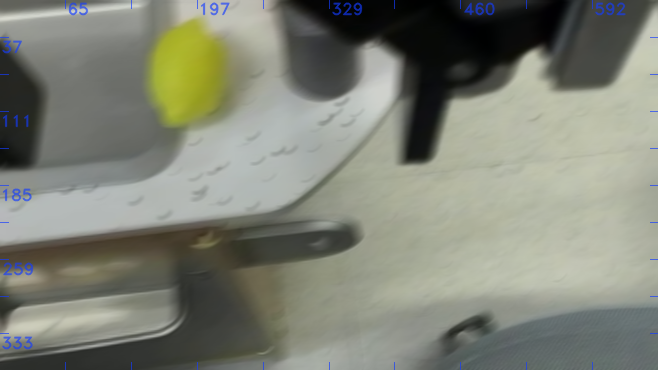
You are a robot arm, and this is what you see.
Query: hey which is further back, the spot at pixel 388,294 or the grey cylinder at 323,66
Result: spot at pixel 388,294
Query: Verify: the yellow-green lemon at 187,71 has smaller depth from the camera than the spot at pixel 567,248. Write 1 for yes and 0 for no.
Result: 1
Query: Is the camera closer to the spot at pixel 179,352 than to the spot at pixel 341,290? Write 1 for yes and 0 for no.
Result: 1
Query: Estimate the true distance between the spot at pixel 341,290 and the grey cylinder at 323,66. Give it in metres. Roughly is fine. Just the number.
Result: 0.60
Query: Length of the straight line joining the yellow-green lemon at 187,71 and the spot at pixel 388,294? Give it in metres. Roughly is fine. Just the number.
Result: 0.62
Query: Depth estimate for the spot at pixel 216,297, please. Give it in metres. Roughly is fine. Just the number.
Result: 0.50
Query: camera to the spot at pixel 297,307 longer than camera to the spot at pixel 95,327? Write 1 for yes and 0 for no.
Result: 1
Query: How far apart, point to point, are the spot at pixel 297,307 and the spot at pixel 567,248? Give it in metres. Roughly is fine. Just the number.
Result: 0.39
